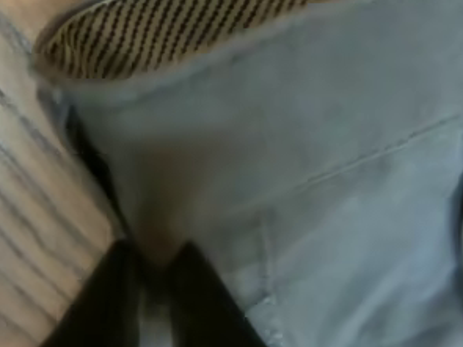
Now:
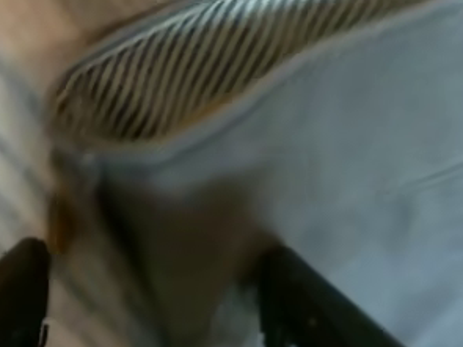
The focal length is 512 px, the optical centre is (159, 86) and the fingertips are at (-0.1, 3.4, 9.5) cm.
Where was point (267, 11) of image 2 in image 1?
out of view
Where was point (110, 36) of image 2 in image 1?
out of view
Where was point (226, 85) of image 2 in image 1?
[209, 36]
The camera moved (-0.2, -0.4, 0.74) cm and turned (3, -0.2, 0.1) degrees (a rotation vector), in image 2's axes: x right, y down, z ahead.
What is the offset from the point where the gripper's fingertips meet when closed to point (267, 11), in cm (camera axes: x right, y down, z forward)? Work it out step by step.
Match in image 1: out of view, so can't triangulate
Estimated depth ≈ 9.1 cm
Right of the camera = (x − centre x) × depth ÷ focal length = (267 − 159) × 9.1 ÷ 512 = 1.9 cm
Down from the camera = (y − centre y) × depth ÷ focal length = (11 − 86) × 9.1 ÷ 512 = -1.3 cm
Offset = (right, down, depth) − fingertips = (1.9, -1.3, 9.1) − (-0.1, 3.4, 9.5) = (2.0, -4.7, -0.4) cm
Between the fingers? no
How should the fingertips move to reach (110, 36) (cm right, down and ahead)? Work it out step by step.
Match in image 1: out of view, so can't triangulate
Estimated depth ≈ 9.2 cm
Right of the camera = (x − centre x) × depth ÷ focal length = (110 − 159) × 9.2 ÷ 512 = -0.9 cm
Down from the camera = (y − centre y) × depth ÷ focal length = (36 − 86) × 9.2 ÷ 512 = -0.9 cm
Offset = (right, down, depth) − fingertips = (-0.9, -0.9, 9.2) − (-0.1, 3.4, 9.5) = (-0.8, -4.3, -0.3) cm
Between the fingers? no
